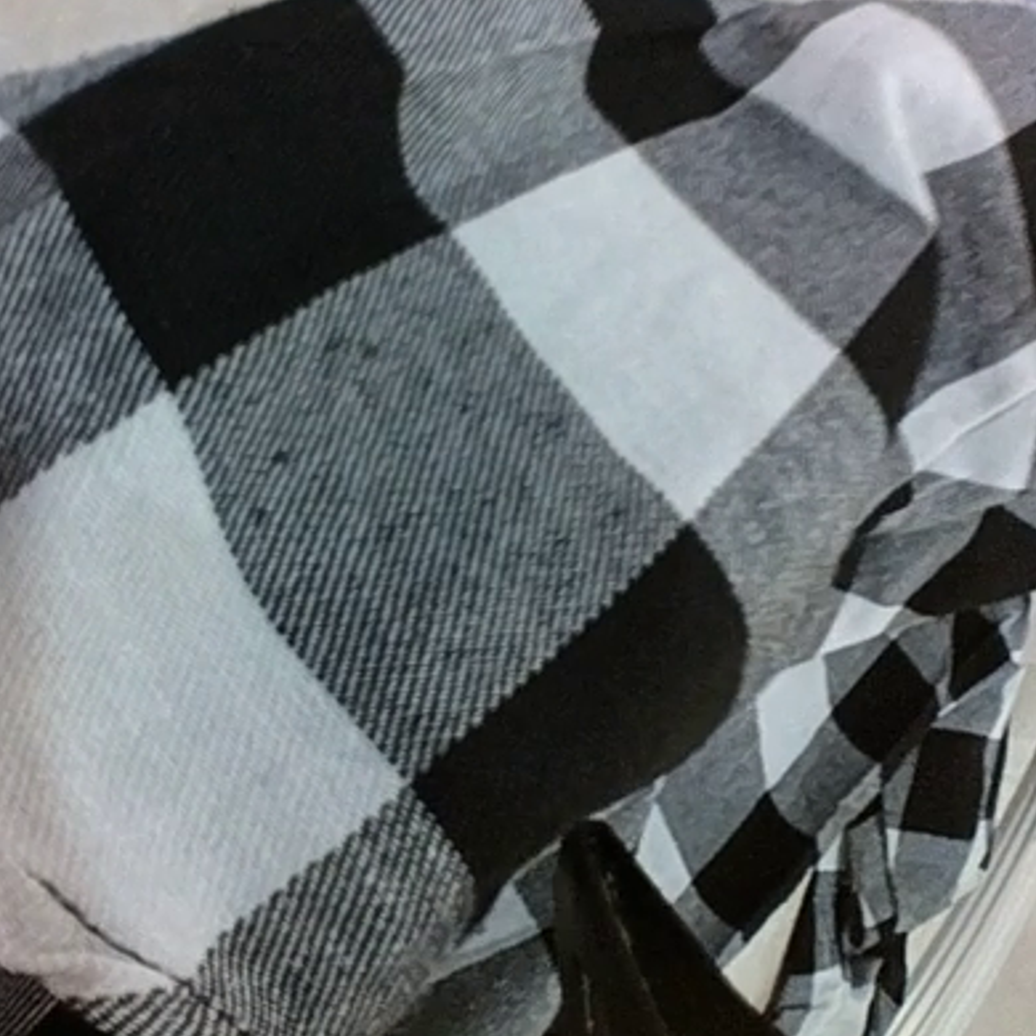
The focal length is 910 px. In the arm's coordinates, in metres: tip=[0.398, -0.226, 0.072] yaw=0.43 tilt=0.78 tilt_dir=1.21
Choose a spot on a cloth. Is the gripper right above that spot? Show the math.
Cloth: pixel (216, 479)
Going straight down, the gripper lands at: (173, 718)
Offset right in the image ≈ -0.026 m (measured parallel to the ground, though from here the point appears right of the landing spot)
Offset up in the image ≈ 0.044 m
Image right, in the arm's axes = (cos(yaw), sin(yaw)) = (cos(0.43), sin(0.43)) = (0.909, 0.417)
Image up, in the arm's axes = (-sin(yaw), cos(yaw)) = (-0.417, 0.909)
Move = offset right × image right + offset up × image up = -0.026 × (0.909, 0.417) + 0.044 × (-0.417, 0.909) = (-0.042, 0.029) m
Goal = tip + move = (0.398, -0.226) + (-0.042, 0.029) = (0.356, -0.197) m
Length of the move = √((-0.042)² + 0.029²) = 0.051 m
Lined up (within 0.02 m)? 0.051 ≥ 0.02, so no
